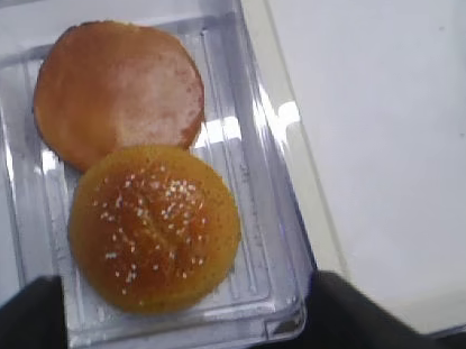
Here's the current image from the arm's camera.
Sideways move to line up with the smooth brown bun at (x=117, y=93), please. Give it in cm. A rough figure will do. 3 cm left
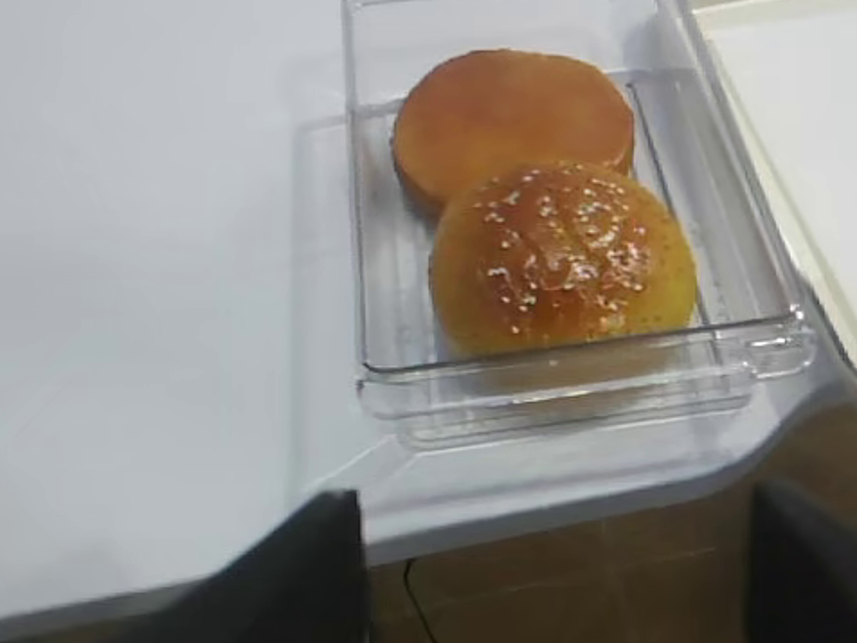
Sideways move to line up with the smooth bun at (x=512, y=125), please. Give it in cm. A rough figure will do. 1 cm left
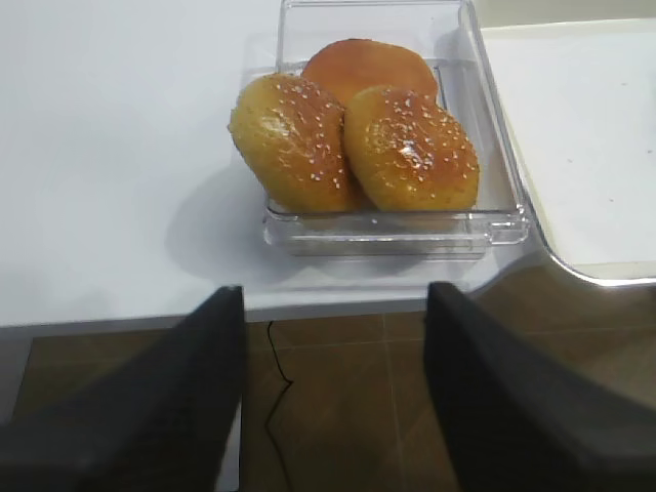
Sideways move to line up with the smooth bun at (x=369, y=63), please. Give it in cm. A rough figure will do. 3 cm right
